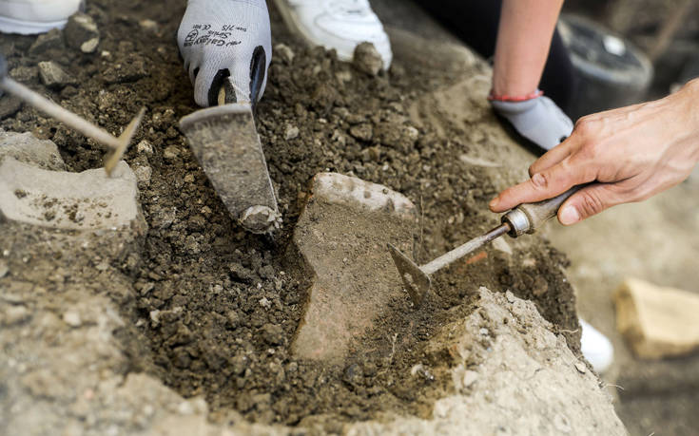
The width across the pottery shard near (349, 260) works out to 0.10 m.
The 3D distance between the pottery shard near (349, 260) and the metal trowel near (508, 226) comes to 0.15 m.
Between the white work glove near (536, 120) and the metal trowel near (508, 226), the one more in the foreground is the metal trowel.
